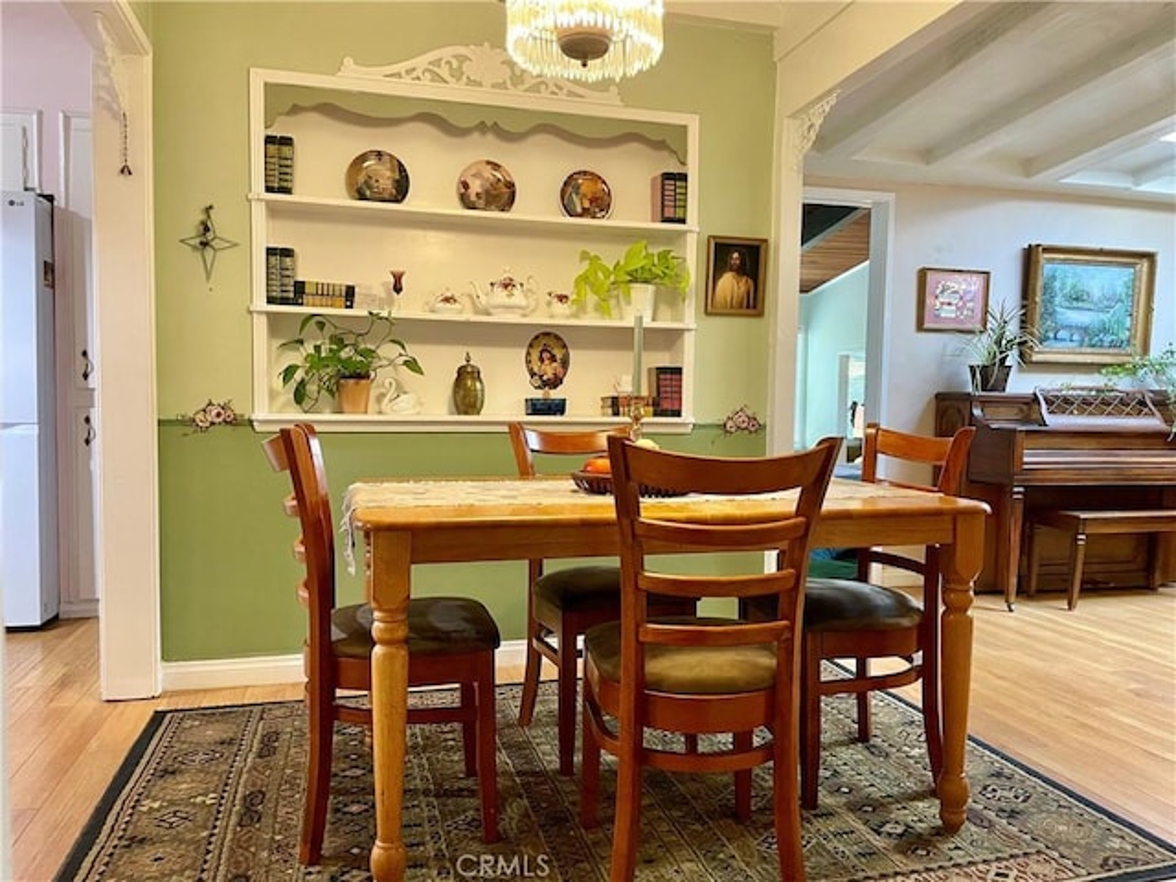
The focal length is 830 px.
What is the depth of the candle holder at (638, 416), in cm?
208.1
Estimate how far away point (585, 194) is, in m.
3.316
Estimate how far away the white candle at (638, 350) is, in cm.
190.4
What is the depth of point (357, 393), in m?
2.996
